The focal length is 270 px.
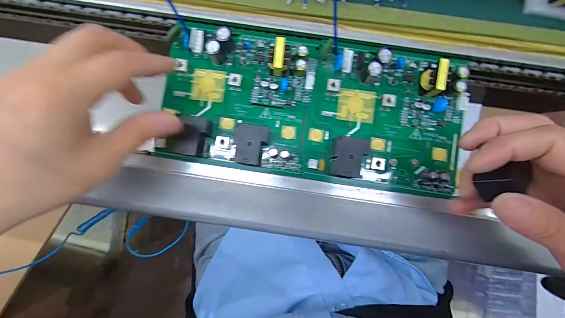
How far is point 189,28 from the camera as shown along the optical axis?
8.93 inches

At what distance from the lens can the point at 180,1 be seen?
0.213 meters

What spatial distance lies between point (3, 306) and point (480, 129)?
0.430m

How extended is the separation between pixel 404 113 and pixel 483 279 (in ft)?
1.723

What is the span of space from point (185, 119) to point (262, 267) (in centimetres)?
20.6

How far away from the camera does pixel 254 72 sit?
234 mm

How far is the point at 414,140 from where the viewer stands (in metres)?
0.228

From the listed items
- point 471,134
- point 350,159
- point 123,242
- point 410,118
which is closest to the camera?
point 471,134

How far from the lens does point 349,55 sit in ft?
0.750

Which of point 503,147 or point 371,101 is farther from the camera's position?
point 371,101

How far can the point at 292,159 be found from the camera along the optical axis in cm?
23.0

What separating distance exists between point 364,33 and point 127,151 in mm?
207

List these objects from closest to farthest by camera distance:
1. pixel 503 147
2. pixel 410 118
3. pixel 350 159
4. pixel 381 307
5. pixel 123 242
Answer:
pixel 503 147, pixel 350 159, pixel 410 118, pixel 381 307, pixel 123 242

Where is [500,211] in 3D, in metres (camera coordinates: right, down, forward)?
(0.119, 0.029, 0.146)

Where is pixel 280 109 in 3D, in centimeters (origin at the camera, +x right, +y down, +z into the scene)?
(-0.2, -4.3, 23.2)

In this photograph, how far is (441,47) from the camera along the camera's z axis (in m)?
0.227

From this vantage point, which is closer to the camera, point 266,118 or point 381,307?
point 266,118

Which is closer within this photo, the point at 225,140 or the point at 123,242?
the point at 225,140

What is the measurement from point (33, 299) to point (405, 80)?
0.431 metres

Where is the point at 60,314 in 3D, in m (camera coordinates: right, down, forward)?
(-0.270, 0.190, 0.324)

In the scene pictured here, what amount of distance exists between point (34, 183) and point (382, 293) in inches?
12.72

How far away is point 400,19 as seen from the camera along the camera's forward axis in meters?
0.224

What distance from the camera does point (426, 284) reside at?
34.3cm
